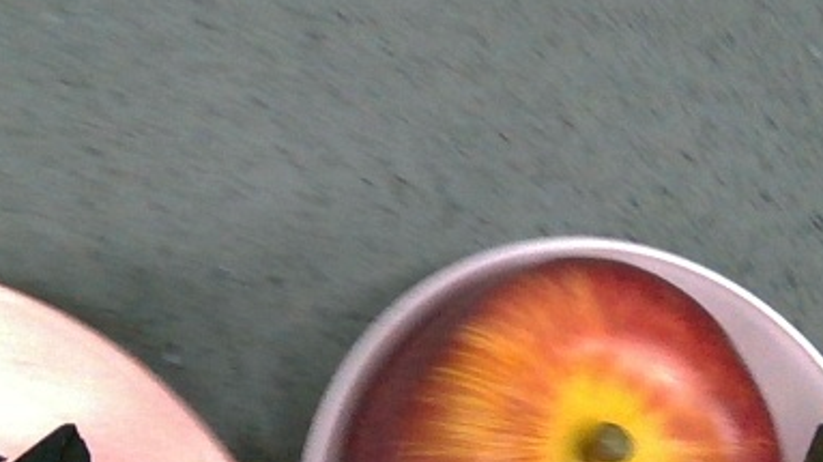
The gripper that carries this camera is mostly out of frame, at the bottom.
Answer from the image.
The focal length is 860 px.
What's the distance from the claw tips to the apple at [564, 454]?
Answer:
Something like 1.7 inches.
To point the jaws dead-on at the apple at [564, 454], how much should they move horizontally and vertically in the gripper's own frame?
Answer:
Shift 0.9 inches to the right and 0.9 inches down.
